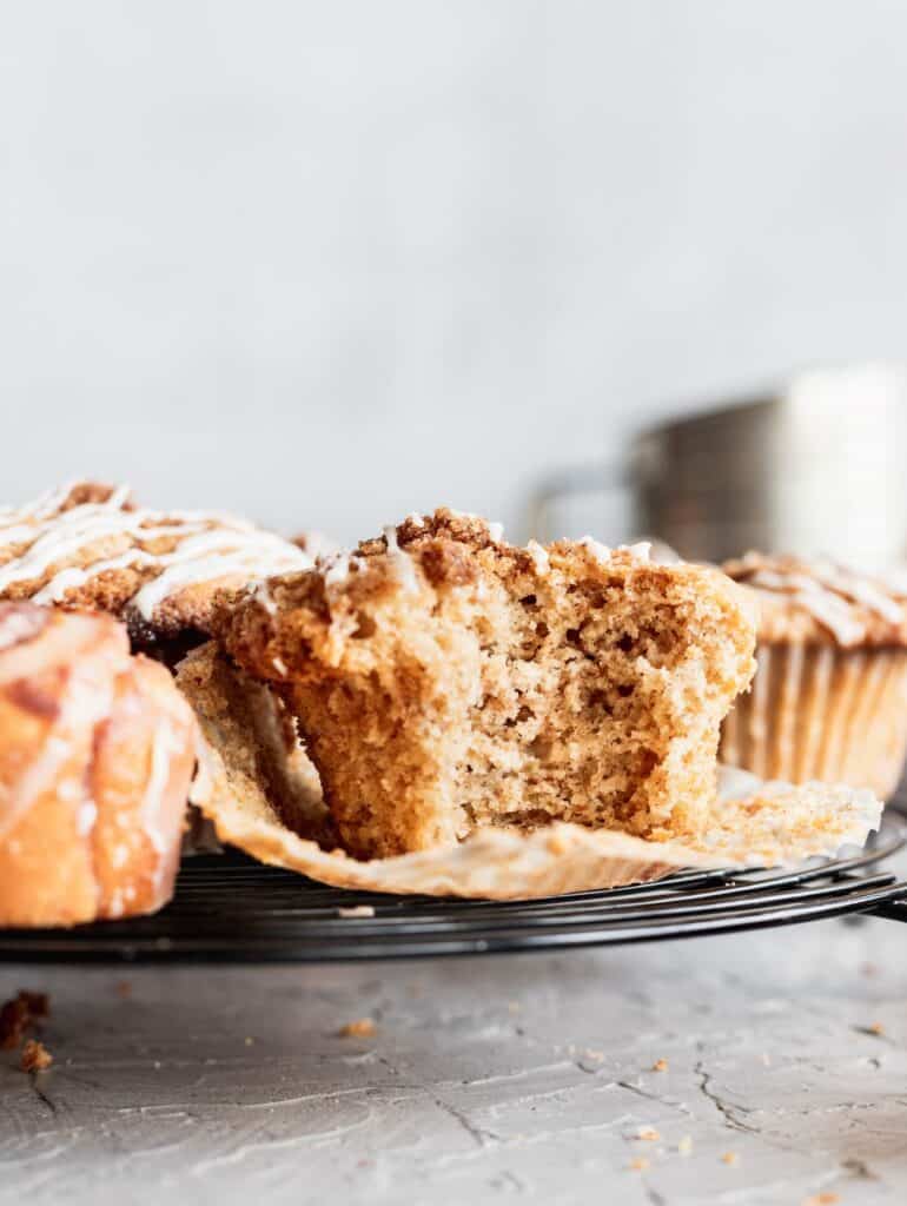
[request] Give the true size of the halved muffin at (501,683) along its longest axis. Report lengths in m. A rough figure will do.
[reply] 0.07 meters
